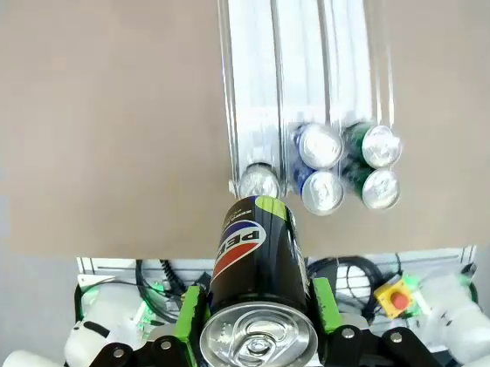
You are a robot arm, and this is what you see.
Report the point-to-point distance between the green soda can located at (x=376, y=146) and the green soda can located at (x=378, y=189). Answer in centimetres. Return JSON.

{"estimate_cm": 5.3}

